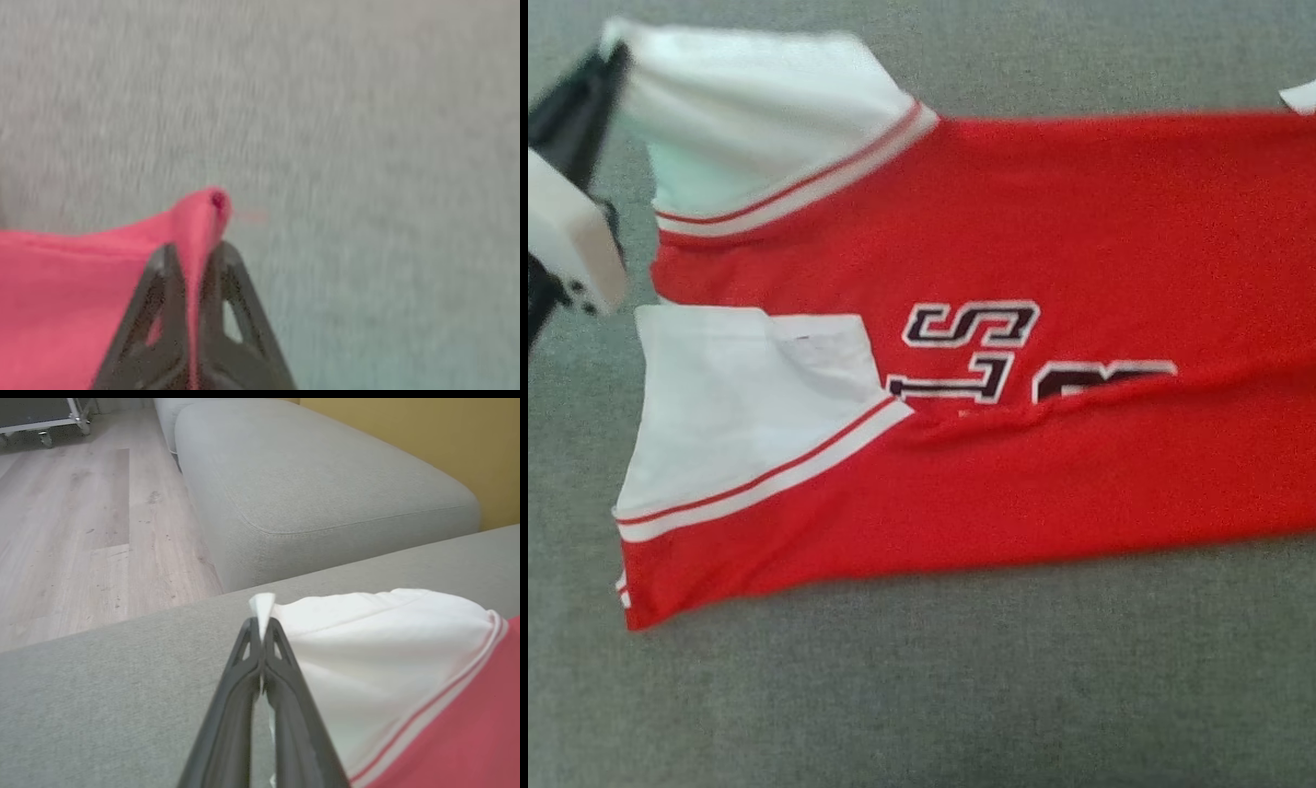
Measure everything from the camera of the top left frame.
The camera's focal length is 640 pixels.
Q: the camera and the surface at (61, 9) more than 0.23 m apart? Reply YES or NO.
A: NO.
